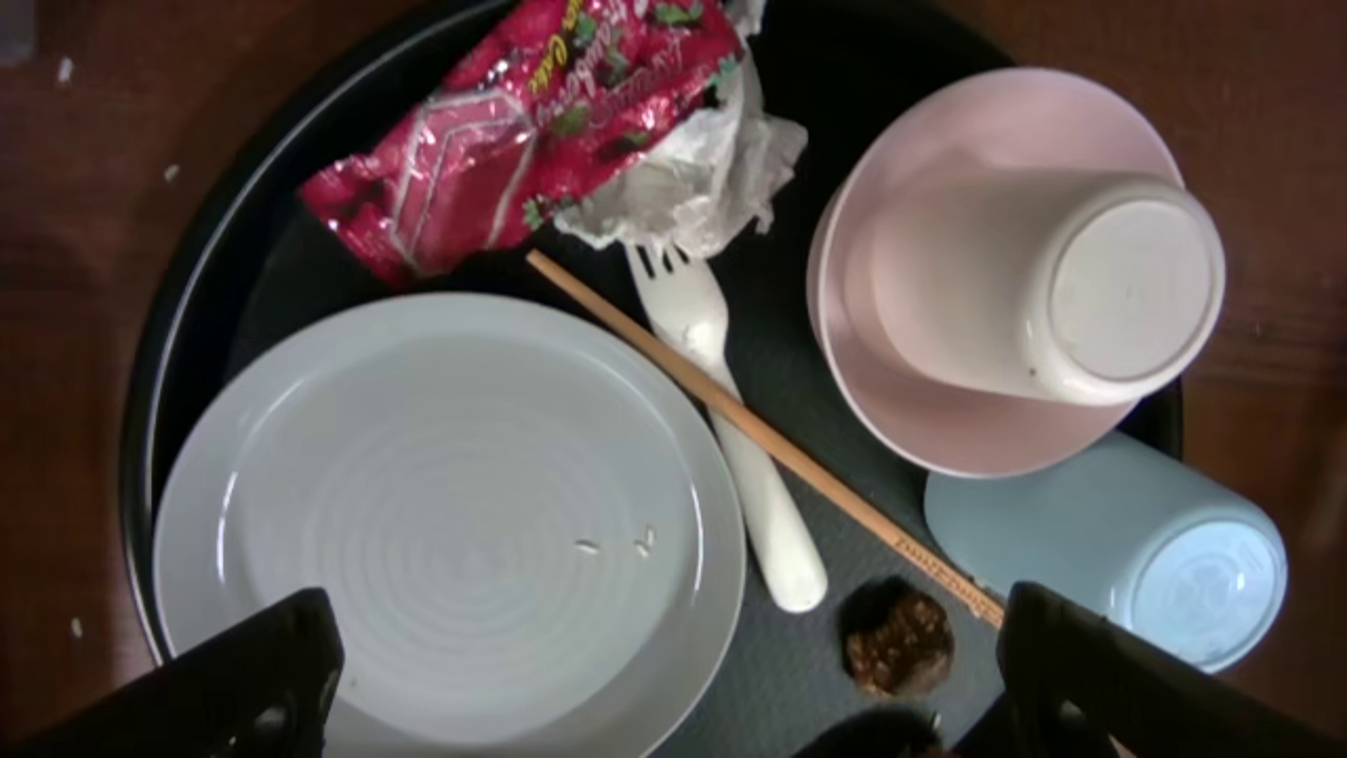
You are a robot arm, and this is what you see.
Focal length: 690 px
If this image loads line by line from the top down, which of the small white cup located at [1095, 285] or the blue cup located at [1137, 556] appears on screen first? the small white cup
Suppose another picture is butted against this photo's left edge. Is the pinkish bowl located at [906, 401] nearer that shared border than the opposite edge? no
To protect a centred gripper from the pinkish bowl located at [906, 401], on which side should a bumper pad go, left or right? right
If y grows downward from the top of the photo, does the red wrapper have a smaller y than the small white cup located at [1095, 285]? yes
